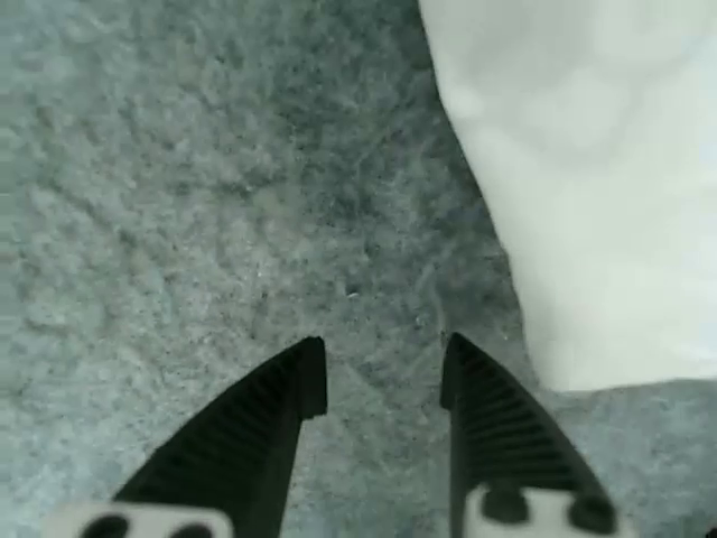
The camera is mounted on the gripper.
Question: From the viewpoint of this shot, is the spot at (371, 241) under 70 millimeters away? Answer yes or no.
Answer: No.

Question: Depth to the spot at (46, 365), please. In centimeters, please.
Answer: The spot at (46, 365) appears at a camera distance of 18.6 centimeters.

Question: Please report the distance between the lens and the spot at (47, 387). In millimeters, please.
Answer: Relative to the camera, the spot at (47, 387) sits at a depth of 194 millimeters.

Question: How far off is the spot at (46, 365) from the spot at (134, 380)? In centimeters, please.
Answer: Going straight from the spot at (134, 380) to the spot at (46, 365) covers 3.1 centimeters.

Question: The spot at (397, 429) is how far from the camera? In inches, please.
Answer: The spot at (397, 429) appears at a camera distance of 7.9 inches.

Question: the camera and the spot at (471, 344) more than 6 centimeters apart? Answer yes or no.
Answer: Yes.

